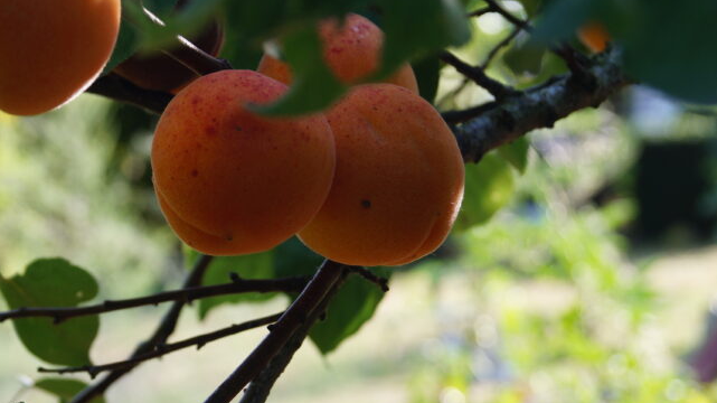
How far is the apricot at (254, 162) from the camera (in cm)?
43.0
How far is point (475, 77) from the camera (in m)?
0.487
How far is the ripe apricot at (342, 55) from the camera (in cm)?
47.2
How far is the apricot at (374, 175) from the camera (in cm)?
44.7
